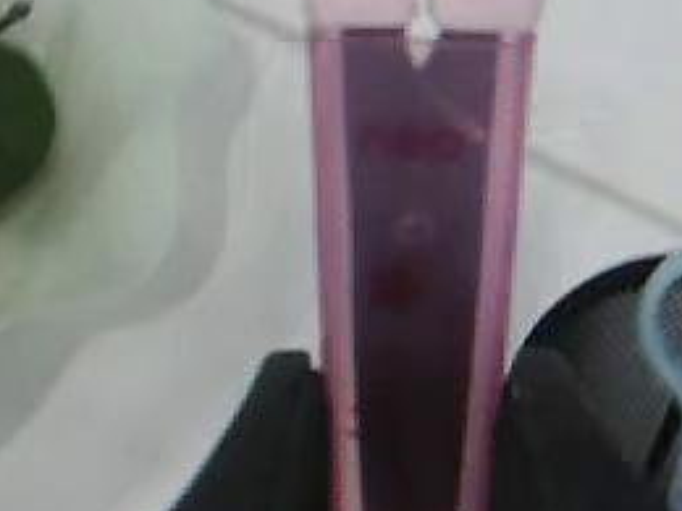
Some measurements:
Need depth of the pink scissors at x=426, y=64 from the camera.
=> Looks like 102 millimetres.
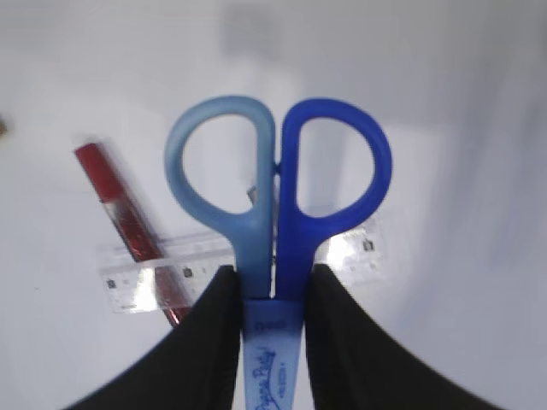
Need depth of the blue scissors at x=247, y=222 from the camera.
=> Looks like 106 millimetres.
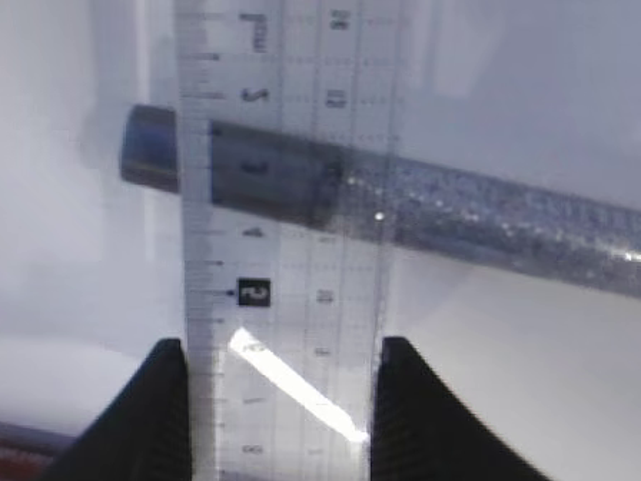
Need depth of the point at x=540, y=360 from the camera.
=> Looks like 141 millimetres.
